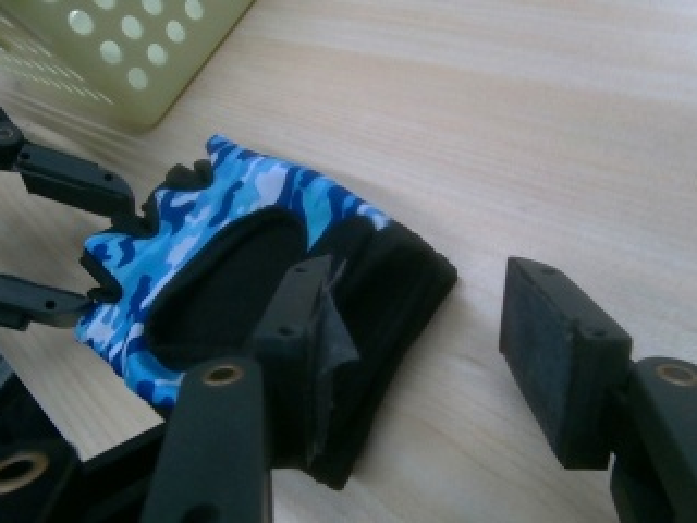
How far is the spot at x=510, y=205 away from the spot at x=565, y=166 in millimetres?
21 mm.
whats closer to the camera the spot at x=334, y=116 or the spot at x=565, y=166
The spot at x=565, y=166.
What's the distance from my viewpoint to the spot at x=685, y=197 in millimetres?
123 mm.
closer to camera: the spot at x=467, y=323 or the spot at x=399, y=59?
The spot at x=467, y=323.
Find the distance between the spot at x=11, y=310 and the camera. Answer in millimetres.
161 mm.
